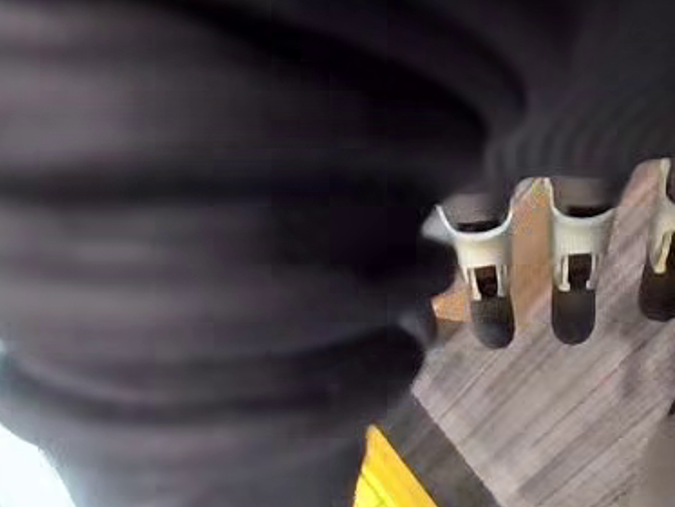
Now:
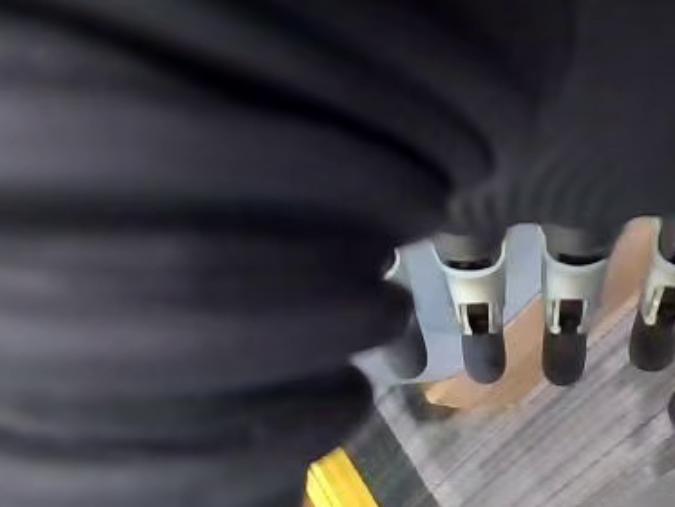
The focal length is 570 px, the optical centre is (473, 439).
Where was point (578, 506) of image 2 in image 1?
[596, 421]
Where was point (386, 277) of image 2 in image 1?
on the gripper
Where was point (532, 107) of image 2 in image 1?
on the gripper
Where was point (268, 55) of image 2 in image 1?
on the gripper
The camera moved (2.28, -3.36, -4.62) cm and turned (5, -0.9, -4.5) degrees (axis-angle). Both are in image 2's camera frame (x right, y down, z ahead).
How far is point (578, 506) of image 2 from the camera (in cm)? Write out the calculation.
Same point in image 1: (596, 421)
Lens distortion: small
With the camera's turn undone = (596, 421) rotated by (-5, 0.9, 4.5) degrees = (605, 481)
Disparity in x = 605 - 578 = 27 px
Pixels from centre = 605 - 473 = 132 px
Depth = (focal length * move right - pixels from centre * move ahead) / disparity = (570 * 2.28 - 132 * (-4.62)) / 27 = (1299.6 - (-609.84)) / 27 = 1909.44 / 27 = 70.7 cm
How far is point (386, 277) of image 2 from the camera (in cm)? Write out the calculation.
Same point in image 1: it moves with the camera, so can't triangulate
Depth ≈ 6.6 cm
